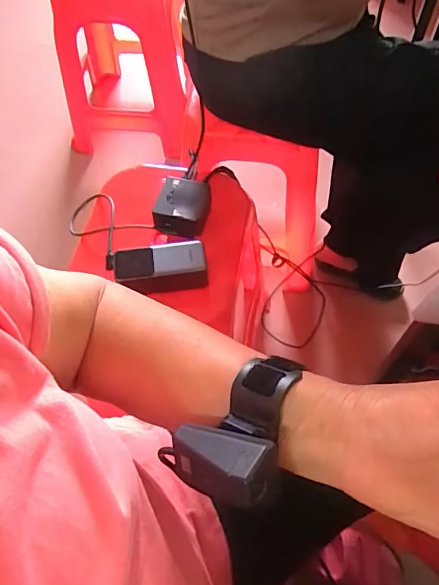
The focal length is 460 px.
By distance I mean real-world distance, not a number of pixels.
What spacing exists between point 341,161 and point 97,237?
48.0 cm

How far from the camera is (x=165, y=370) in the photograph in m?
0.321

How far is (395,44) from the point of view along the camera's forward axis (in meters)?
0.748

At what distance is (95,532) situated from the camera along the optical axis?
8.80 inches

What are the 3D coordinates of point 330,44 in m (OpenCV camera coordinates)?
(0.177, -0.395, 0.735)

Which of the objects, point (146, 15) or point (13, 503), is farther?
point (146, 15)

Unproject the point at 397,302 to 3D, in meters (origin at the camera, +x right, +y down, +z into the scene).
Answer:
(0.450, 0.025, 1.180)

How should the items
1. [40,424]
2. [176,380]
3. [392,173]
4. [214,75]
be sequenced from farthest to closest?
[392,173], [214,75], [176,380], [40,424]

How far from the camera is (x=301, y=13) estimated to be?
69.2 cm

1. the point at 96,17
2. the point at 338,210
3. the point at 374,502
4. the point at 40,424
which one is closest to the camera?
the point at 40,424

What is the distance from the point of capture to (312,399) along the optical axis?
277 millimetres

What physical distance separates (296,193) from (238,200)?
0.665 ft

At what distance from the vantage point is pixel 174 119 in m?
1.308

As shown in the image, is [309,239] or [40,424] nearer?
[40,424]

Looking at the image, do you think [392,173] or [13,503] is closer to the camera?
[13,503]

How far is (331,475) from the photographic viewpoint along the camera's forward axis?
26.5 cm

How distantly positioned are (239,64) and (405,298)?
72.3 centimetres

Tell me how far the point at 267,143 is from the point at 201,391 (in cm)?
66.0

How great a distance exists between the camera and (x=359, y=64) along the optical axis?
2.458 ft

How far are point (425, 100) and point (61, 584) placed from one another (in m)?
0.800

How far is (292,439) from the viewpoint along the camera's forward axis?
0.908 feet

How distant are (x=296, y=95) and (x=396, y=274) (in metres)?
0.529

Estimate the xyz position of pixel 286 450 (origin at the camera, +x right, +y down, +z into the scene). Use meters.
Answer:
(0.040, 0.095, 0.280)
